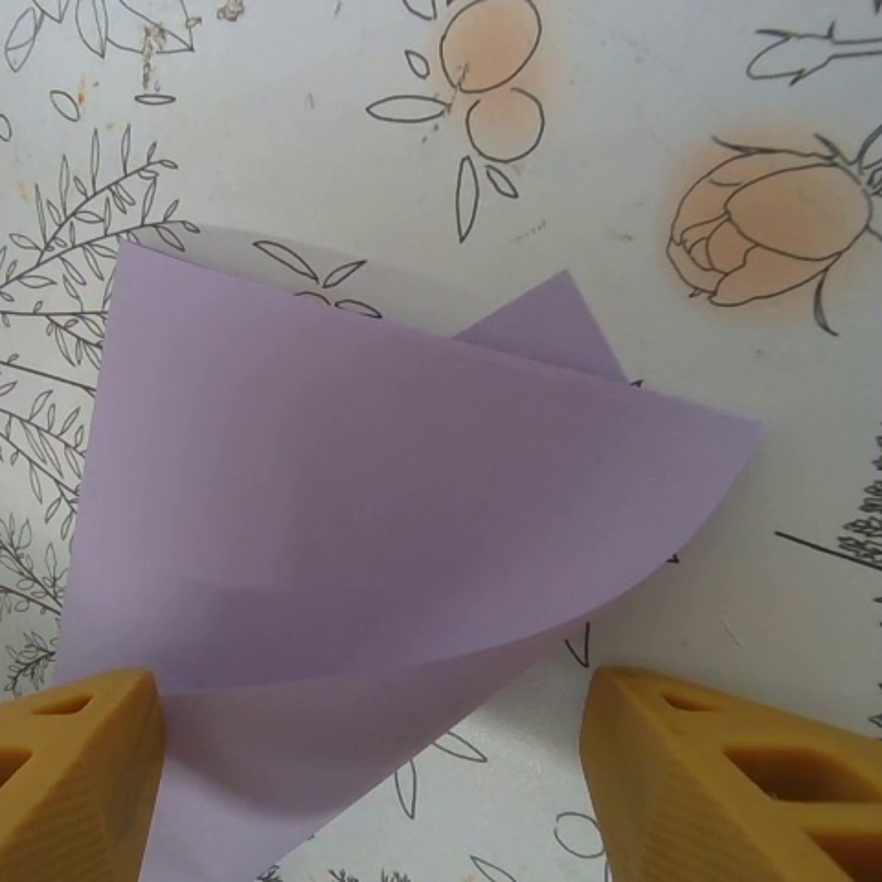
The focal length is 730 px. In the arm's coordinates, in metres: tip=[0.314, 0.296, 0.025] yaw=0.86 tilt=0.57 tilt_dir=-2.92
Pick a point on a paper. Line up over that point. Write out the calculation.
Paper: at (346, 515)
Spot straight below the gripper: (399, 680)
Offset right in the image ≈ -0.008 m
Offset up in the image ≈ 0.023 m
Image right, in the arm's axes = (cos(yaw), sin(yaw)) = (cos(0.86), sin(0.86)) = (0.652, 0.758)
Image up, in the arm's axes = (-sin(yaw), cos(yaw)) = (-0.758, 0.652)
Move = offset right * image right + offset up * image up = -0.008 * (0.652, 0.758) + 0.023 * (-0.758, 0.652) = (-0.023, 0.009) m
New position = tip + move = (0.314, 0.296) + (-0.023, 0.009) = (0.291, 0.305) m
Distance to move = sqrt((-0.023)^2 + 0.009^2) = 0.025 m
Already lined up (within 0.02 m)? 0.025 >= 0.02, so no
